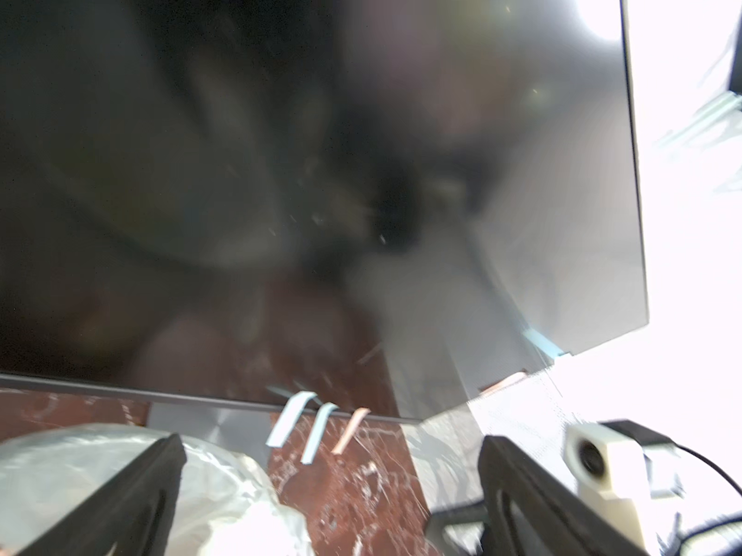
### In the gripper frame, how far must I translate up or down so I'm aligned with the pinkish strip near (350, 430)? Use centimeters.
down by 28.6 centimeters

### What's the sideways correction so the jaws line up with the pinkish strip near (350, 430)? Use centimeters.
right by 2.8 centimeters

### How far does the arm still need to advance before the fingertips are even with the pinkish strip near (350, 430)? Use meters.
approx. 0.234 meters

